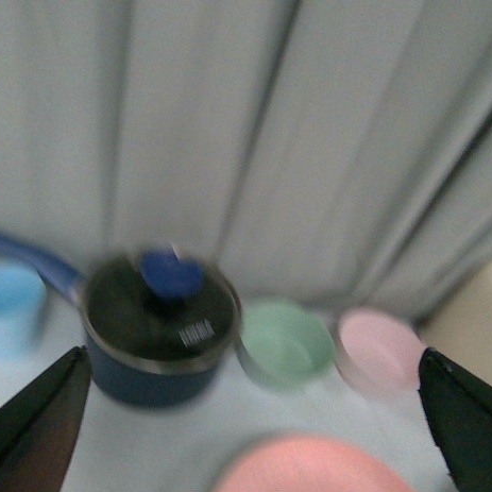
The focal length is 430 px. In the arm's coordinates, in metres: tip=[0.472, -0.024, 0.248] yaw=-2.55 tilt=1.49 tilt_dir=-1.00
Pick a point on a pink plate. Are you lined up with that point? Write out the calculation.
Pink plate: pixel (314, 479)
Spot straight below the gripper: below the picture
Error right in the picture ~ 0.167 m
Error up in the picture ~ 0.143 m
Picture right, in the arm's axes = (cos(yaw), sin(yaw)) = (cos(-2.55), sin(-2.55)) = (-0.830, -0.558)
Picture up, in the arm's axes = (-sin(yaw), cos(yaw)) = (0.558, -0.830)
Move = error right * picture right + error up * picture up = 0.167 * (-0.830, -0.558) + 0.143 * (0.558, -0.830) = (-0.059, -0.212) m
Goal = tip + move = (0.472, -0.024) + (-0.059, -0.212) = (0.413, -0.236) m
Distance to move = sqrt((-0.059)**2 + (-0.212)**2) = 0.220 m
Lined up (within 0.02 m)? 0.220 >= 0.02, so no
